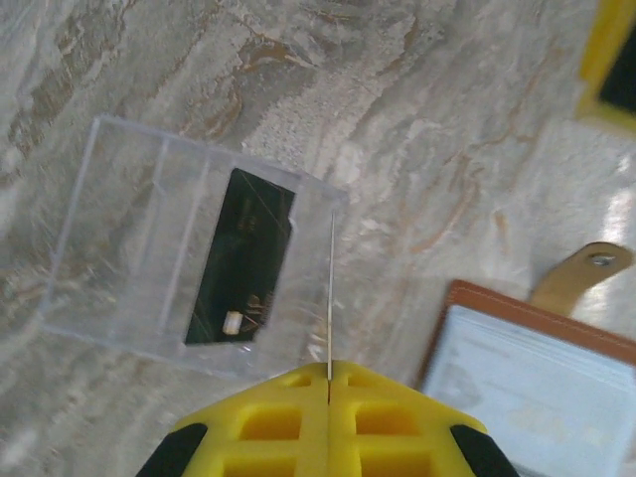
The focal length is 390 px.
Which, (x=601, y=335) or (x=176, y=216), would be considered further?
(x=176, y=216)

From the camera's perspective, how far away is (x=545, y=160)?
0.210 m

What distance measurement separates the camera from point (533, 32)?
215 millimetres

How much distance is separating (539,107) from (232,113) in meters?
0.176

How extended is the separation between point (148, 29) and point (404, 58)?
0.165 meters

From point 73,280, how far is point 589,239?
30.5cm

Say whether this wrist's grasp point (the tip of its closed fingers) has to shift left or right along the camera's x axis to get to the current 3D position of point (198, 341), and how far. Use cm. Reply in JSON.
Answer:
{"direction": "left", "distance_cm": 6.0}

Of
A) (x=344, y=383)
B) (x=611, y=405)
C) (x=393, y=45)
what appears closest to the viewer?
(x=344, y=383)

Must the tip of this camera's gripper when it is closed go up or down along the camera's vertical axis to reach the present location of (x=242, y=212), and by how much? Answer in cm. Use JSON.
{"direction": "up", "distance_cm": 4.8}

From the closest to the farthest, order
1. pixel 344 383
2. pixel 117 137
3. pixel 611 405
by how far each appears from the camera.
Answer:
pixel 344 383
pixel 611 405
pixel 117 137

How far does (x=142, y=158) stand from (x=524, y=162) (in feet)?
0.742

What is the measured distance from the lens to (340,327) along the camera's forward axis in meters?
0.221

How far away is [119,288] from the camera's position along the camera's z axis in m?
0.241

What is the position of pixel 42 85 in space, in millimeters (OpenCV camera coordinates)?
(-187, -102, 257)

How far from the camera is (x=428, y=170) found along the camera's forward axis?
21.9 centimetres

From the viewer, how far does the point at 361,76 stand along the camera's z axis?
22.8 cm

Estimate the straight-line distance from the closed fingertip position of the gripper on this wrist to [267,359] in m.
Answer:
0.140

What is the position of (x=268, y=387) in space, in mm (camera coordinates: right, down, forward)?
(-11, 29, 76)

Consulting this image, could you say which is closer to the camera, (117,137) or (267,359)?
(267,359)

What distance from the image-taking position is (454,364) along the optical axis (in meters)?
0.199

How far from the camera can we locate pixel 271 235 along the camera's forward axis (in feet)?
0.679

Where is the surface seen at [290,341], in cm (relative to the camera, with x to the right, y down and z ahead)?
(-1.8, 5.9, 22.4)

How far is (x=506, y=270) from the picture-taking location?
21.0 cm

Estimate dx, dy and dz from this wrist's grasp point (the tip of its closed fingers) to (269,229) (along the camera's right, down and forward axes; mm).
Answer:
(-29, -40, 112)

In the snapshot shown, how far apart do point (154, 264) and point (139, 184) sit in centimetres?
5.2

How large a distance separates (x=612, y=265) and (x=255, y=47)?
226mm

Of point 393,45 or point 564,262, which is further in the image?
point 393,45
